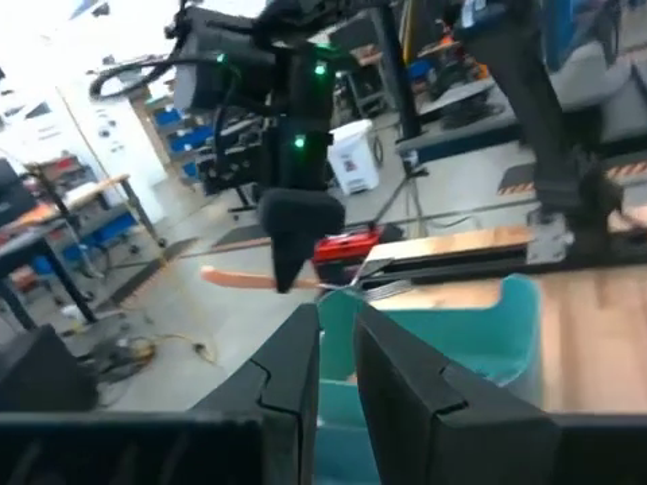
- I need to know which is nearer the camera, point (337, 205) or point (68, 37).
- Of point (337, 205) and point (68, 37), the lower depth value goes to point (337, 205).
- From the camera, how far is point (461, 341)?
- The distance from the camera to point (461, 341) is 56.3 cm.
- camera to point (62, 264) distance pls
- From where the picture was taken, point (62, 264) is about 311.5 cm away.
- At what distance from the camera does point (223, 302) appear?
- The camera is separated from point (223, 302) by 315.7 cm.
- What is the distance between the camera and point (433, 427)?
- The z-distance from the camera to point (433, 427) is 6.1 cm.
